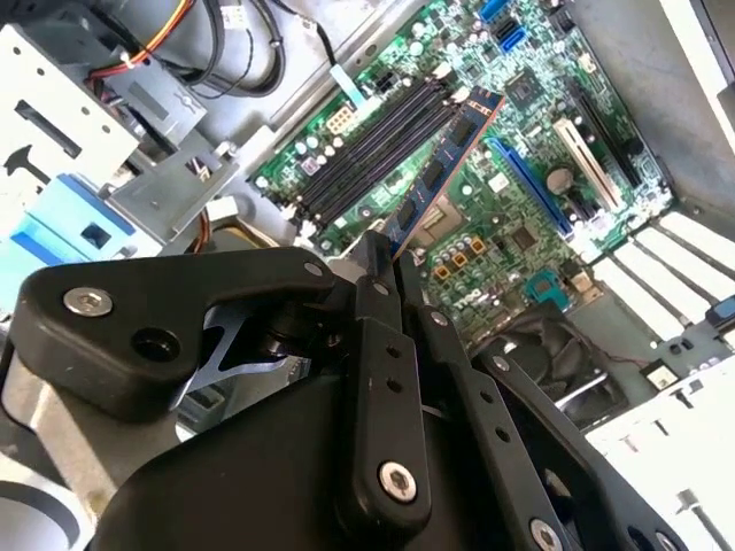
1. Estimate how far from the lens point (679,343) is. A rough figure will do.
28 cm
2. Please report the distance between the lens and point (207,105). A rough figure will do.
34 cm
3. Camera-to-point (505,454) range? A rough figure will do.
8 cm
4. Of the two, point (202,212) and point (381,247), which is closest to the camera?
Point (381,247)
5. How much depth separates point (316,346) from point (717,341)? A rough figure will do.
15 cm
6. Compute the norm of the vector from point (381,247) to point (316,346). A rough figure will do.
5 cm
